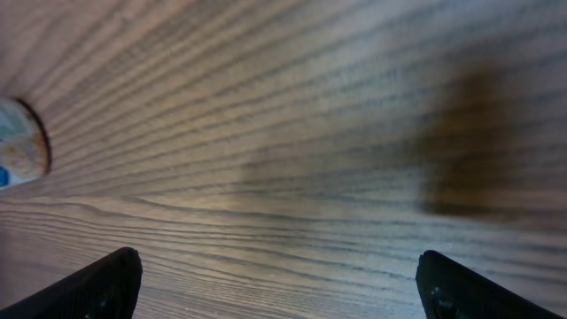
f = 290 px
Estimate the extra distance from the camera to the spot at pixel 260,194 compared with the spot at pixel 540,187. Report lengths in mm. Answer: Depth difference is 51 millimetres.
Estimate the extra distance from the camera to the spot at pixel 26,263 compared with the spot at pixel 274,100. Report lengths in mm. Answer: Depth difference is 187 millimetres.
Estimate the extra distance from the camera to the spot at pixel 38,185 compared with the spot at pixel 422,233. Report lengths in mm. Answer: Depth difference is 133 millimetres.
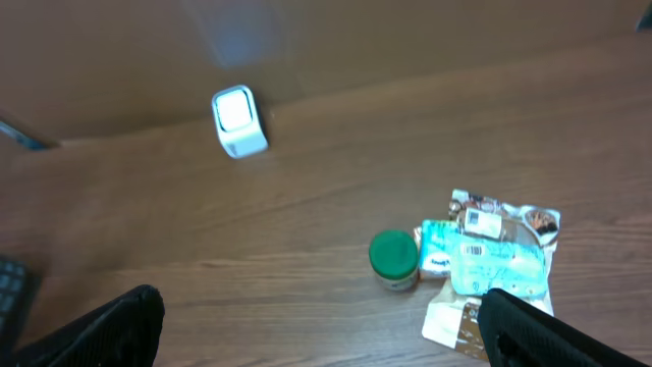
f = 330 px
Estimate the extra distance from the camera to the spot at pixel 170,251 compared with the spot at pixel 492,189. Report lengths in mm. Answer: Depth difference is 101 millimetres.
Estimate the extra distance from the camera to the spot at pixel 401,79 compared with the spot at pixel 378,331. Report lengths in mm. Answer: Depth difference is 246 millimetres.
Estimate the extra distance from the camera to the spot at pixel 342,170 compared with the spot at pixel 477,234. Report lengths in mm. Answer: Depth difference is 167 millimetres.
